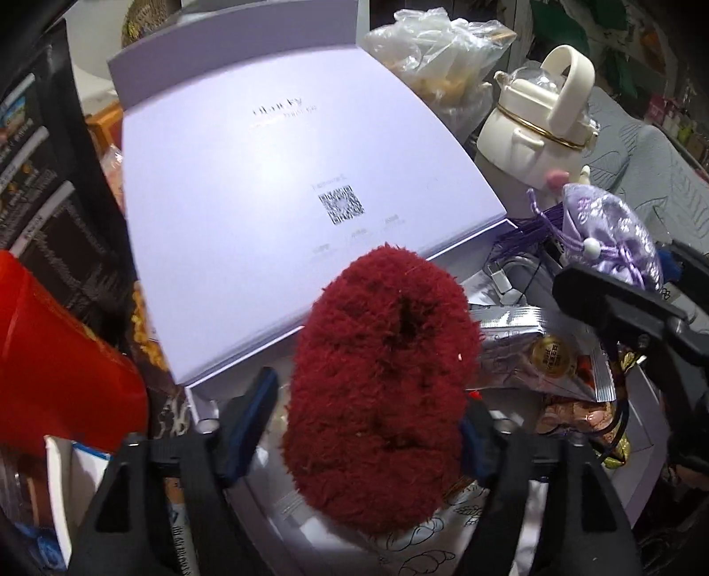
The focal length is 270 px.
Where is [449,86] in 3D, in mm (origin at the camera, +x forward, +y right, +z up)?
(203, 99, 219)

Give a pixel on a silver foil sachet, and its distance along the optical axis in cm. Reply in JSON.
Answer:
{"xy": [523, 337], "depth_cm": 11.2}

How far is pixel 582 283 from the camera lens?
0.211 ft

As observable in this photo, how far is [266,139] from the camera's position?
0.13 m

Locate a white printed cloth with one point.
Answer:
(443, 536)

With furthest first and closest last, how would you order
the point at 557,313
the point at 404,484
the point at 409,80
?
the point at 409,80
the point at 557,313
the point at 404,484

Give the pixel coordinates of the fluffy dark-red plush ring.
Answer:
[381, 381]

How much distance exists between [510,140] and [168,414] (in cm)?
31.0

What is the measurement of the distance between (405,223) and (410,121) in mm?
88

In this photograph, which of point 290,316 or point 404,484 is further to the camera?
point 290,316

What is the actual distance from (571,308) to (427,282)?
0.175 ft

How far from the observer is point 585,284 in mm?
63

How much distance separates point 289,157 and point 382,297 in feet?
0.34

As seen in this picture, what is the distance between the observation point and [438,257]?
144 millimetres

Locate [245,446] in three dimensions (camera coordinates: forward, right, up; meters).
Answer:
(0.072, -0.034, -0.046)

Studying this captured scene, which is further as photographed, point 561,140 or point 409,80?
point 409,80

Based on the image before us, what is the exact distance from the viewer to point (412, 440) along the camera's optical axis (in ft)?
0.23

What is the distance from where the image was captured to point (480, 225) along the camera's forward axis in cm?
15.4

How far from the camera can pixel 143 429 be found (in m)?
0.13

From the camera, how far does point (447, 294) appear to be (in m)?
0.09

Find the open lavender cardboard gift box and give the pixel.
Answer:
(647, 483)
